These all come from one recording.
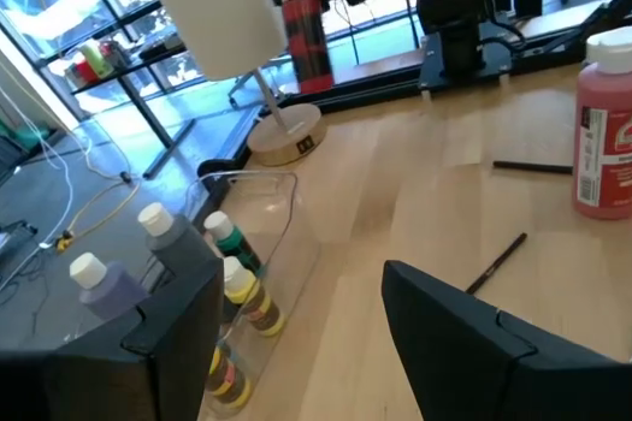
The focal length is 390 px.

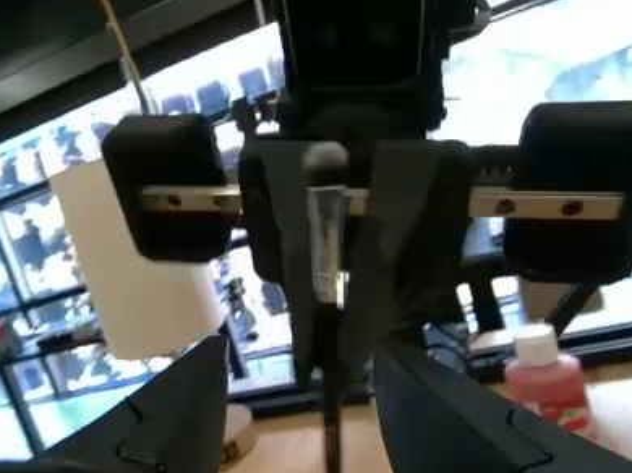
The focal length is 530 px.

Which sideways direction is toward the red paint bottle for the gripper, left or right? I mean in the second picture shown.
Right.
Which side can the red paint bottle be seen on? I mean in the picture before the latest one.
Right.
